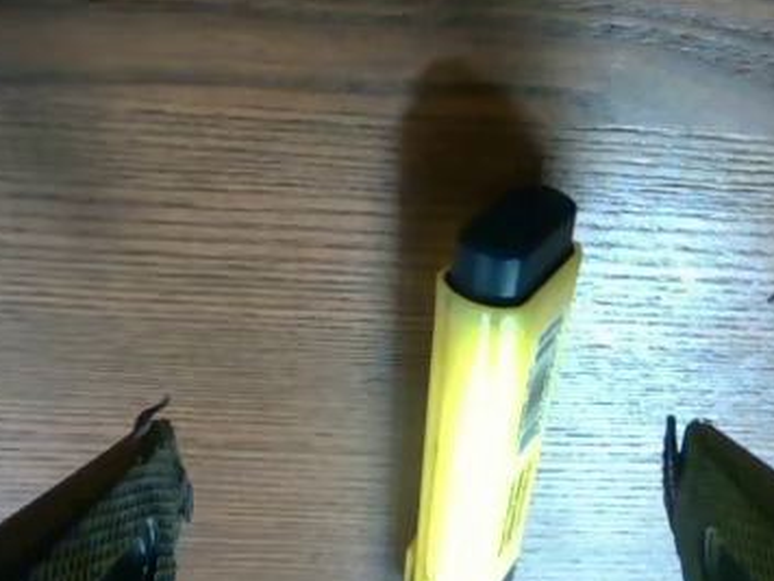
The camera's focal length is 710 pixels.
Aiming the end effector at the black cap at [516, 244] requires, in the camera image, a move up.
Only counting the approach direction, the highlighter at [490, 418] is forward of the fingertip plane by 0.009 meters.
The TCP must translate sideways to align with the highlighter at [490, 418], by 0.009 meters right.
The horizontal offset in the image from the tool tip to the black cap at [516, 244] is 0.012 meters right.
